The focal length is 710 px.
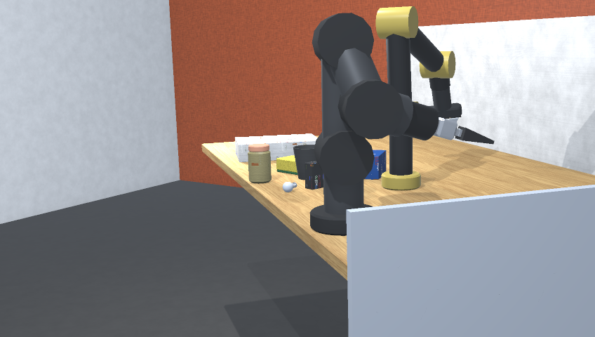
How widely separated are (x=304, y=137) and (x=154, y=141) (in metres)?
3.43

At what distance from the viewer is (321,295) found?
3085 millimetres

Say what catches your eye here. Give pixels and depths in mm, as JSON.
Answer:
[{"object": "jar", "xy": [259, 163], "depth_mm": 1869}]

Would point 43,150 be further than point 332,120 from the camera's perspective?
Yes

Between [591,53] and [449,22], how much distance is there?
249.3cm

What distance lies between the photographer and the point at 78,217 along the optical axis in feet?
15.19

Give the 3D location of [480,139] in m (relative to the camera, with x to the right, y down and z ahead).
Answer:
(0.352, -0.056, 1.359)

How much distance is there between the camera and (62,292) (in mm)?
3229

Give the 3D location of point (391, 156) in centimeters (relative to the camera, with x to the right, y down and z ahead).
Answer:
(23.5, -3.1, 176.1)

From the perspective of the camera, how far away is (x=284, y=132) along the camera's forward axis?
201.24 inches

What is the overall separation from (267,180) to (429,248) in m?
0.78

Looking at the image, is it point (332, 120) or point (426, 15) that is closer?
point (332, 120)

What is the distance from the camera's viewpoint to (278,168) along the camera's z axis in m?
2.04

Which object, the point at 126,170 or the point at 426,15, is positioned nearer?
the point at 426,15

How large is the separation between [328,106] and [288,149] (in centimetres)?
89.8

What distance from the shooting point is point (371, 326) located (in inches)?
45.82

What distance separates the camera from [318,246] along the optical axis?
4.369 ft

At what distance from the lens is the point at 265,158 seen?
187.2 cm
